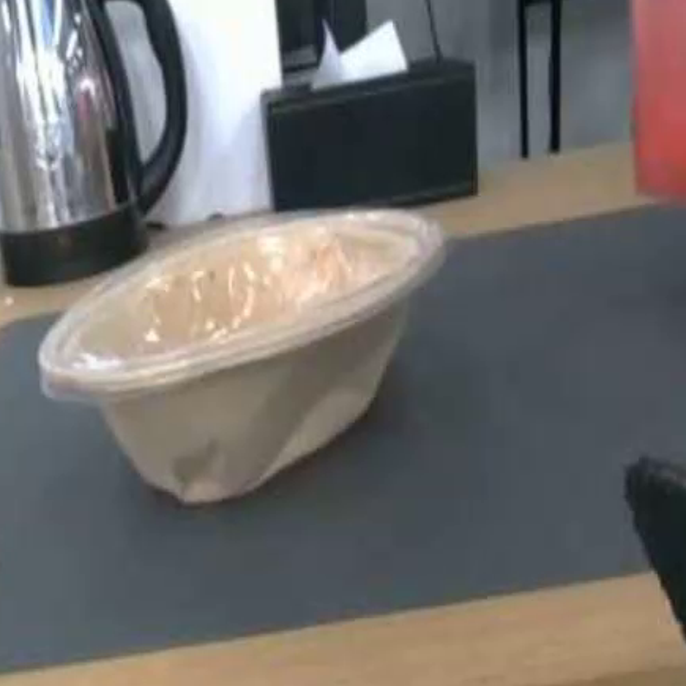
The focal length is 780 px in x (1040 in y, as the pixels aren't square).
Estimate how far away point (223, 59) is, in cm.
83.1
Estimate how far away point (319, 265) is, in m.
0.44
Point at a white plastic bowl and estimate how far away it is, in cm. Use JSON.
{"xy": [234, 350], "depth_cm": 29.9}
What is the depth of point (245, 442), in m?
0.34
